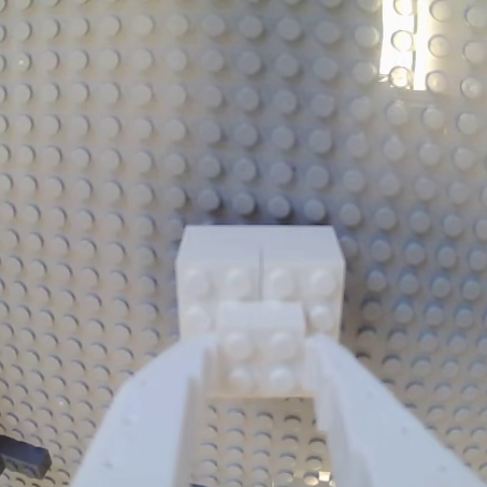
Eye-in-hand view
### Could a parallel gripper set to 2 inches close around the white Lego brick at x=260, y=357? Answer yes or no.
Yes

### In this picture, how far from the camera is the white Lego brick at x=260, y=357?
4.4 inches

